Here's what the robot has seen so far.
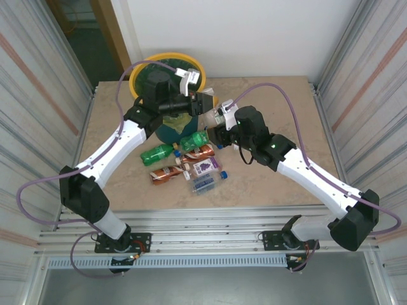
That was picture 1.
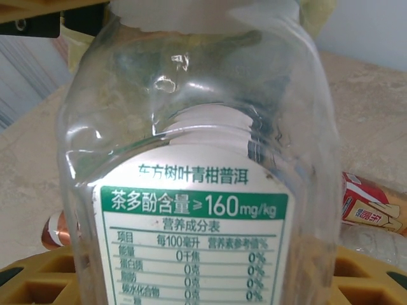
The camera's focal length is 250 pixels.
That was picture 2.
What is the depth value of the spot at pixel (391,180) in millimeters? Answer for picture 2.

371 mm.

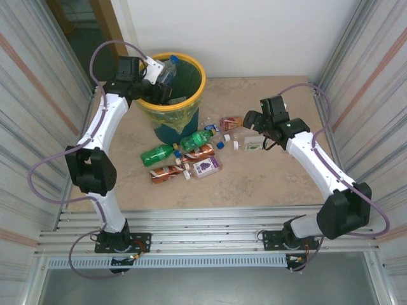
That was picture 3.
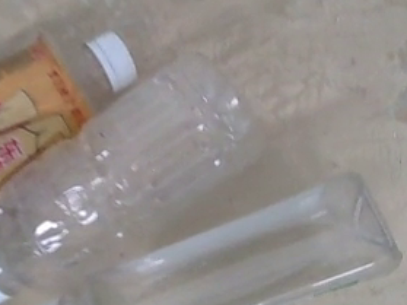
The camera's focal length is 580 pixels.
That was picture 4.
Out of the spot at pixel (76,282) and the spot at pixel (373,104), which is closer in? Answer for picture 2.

The spot at pixel (76,282), by the look of it.

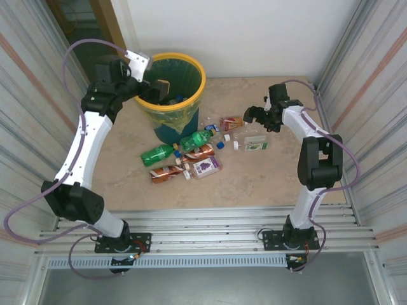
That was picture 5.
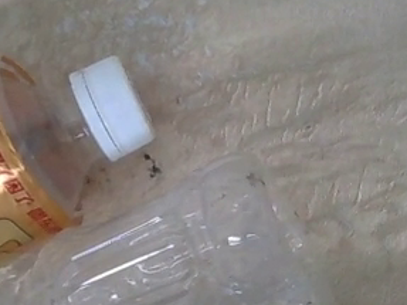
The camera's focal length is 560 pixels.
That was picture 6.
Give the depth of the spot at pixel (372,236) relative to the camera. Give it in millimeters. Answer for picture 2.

Its depth is about 278 mm.

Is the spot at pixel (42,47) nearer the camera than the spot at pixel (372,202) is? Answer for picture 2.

No.

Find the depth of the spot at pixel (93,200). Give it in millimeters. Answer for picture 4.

About 246 mm from the camera.

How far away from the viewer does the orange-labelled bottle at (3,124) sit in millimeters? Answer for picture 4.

264 mm from the camera.

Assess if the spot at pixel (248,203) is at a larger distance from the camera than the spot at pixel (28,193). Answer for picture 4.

Yes.

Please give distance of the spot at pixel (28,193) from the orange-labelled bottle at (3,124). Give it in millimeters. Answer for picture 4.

Around 39 mm, point to point.

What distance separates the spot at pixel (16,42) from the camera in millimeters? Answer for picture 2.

It's 565 mm away.

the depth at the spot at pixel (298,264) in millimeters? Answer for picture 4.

It's 228 mm away.

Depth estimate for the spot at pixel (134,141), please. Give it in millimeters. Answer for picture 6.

Estimated at 171 mm.

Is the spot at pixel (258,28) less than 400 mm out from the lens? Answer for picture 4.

Yes.

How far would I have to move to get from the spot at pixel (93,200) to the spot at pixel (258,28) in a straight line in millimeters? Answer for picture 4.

That's roughly 137 mm.

